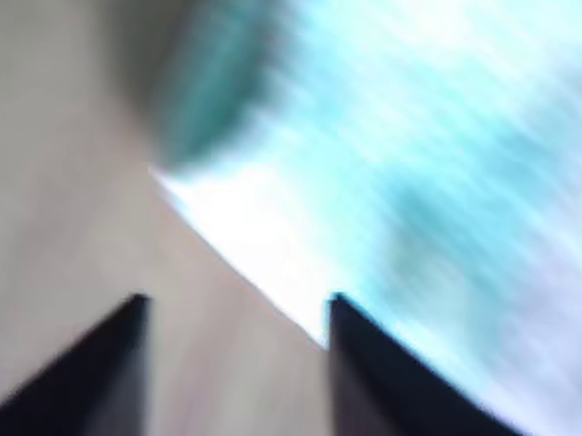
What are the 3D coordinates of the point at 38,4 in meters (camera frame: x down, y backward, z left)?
(-0.039, -0.161, 0.047)

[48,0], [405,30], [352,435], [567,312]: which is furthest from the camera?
[567,312]

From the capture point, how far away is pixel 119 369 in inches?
4.14

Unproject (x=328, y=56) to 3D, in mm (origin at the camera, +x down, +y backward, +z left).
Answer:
(-34, -188, -8)

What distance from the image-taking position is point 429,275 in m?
0.204

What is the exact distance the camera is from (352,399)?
115 mm

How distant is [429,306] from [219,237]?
0.053m

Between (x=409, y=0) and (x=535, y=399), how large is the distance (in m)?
0.100

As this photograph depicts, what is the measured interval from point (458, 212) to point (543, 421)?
5.7 cm

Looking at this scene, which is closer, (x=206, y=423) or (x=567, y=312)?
(x=206, y=423)

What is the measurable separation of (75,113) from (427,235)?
0.275 ft

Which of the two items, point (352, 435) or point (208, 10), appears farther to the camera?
point (208, 10)

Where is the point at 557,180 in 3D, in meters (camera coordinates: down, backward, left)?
(-0.009, -0.222, -0.064)

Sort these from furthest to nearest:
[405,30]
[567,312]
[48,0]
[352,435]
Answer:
1. [567,312]
2. [405,30]
3. [48,0]
4. [352,435]

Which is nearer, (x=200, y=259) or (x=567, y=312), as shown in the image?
(x=200, y=259)

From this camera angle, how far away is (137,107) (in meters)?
0.172

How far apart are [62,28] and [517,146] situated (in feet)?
0.364

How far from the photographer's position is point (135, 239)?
173mm

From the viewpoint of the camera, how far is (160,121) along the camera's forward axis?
175 millimetres

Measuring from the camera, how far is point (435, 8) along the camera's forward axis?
7.85 inches

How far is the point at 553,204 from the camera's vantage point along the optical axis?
22.3cm

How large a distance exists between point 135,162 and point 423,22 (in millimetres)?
73

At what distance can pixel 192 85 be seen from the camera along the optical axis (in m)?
0.176
